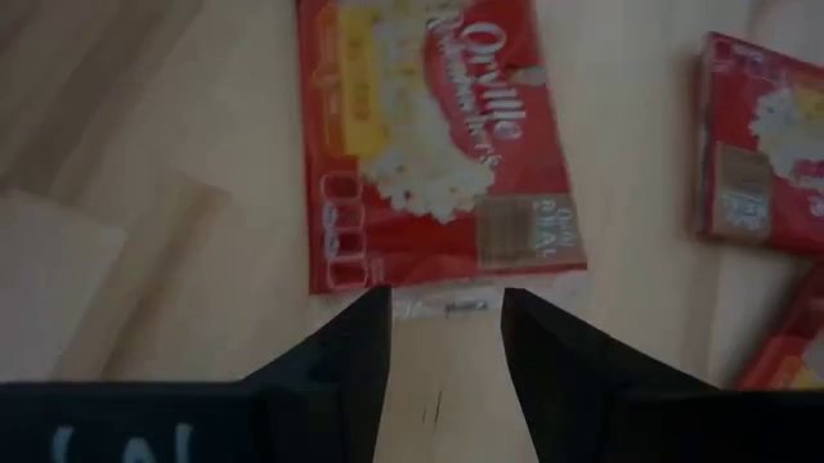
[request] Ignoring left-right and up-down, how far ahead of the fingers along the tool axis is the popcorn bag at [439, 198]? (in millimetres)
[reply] 51 mm
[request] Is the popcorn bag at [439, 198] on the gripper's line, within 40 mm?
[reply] yes
